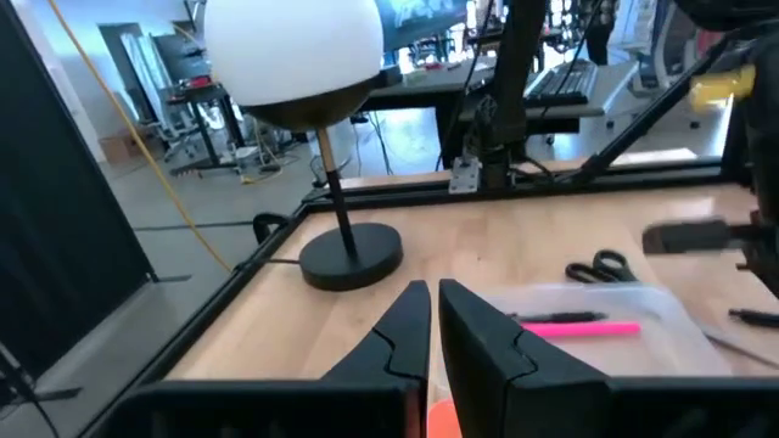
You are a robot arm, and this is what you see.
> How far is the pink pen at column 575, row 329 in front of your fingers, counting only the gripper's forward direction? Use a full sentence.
The forward distance from the fingertips along the approach axis to the pink pen at column 575, row 329 is 23.1 centimetres.
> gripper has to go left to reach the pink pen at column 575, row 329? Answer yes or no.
no
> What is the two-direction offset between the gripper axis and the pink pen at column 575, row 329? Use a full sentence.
To center the pink pen at column 575, row 329 on the tool axis, the gripper moves 16.8 centimetres right and 17.4 centimetres down.
